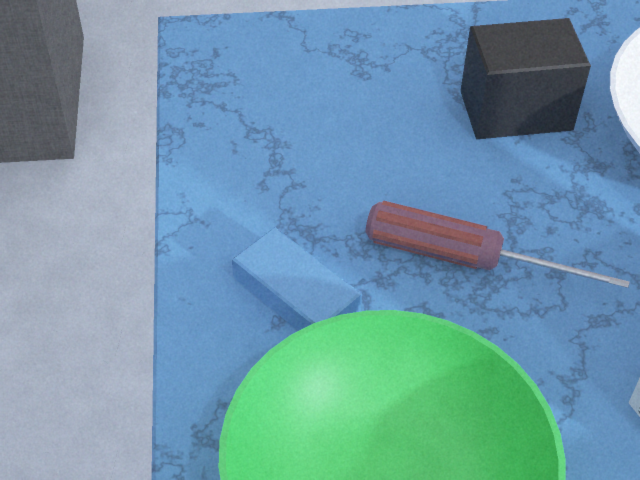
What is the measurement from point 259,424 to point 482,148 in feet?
0.76

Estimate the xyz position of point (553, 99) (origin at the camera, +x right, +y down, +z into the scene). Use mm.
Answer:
(132, -80, 607)

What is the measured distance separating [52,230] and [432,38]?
4.110 ft

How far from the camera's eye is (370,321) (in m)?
0.49

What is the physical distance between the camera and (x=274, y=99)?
646 mm

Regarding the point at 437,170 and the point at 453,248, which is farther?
the point at 437,170

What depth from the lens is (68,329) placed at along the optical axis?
168.6 centimetres

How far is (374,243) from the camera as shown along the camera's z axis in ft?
1.89

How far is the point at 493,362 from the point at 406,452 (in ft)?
0.19

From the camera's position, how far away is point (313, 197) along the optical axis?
59.6 cm

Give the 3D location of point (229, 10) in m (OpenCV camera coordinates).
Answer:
(-0.185, -0.470, 2.195)

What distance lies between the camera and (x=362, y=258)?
0.57 metres

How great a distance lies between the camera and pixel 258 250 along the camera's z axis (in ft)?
1.80

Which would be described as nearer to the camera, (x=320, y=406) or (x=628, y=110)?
(x=320, y=406)

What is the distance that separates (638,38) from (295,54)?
0.677 feet

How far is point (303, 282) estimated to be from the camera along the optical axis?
1.756 ft
